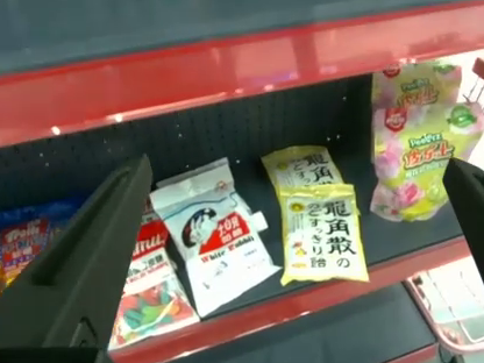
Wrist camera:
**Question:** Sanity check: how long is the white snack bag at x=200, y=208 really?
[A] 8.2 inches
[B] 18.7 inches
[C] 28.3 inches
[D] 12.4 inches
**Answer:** A

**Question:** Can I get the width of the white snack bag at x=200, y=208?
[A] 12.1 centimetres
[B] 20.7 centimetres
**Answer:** A

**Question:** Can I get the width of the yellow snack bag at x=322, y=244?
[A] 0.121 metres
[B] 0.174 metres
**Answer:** A

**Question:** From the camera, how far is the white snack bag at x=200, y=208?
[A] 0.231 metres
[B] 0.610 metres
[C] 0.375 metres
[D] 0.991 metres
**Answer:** B

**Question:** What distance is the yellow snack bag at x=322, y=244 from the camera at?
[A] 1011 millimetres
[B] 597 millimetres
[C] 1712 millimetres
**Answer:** B

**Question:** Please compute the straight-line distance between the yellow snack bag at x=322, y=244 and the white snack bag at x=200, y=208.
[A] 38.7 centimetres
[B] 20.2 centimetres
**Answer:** B

